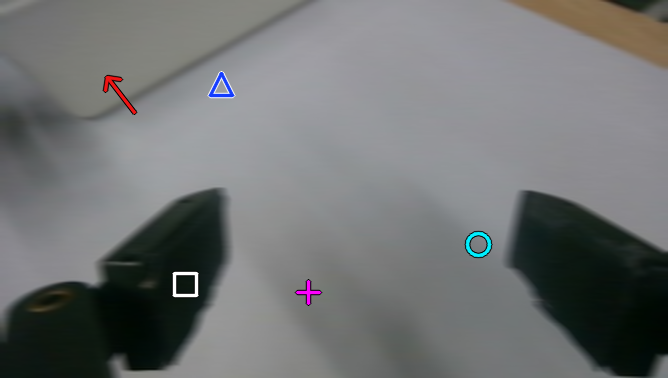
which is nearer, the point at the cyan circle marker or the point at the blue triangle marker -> The point at the cyan circle marker.
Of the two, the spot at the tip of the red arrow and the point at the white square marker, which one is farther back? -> The spot at the tip of the red arrow.
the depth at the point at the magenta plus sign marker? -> 20.3 centimetres.
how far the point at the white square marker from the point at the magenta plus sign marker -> 13.9 centimetres.
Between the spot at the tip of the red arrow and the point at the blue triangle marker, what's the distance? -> 8.2 centimetres.
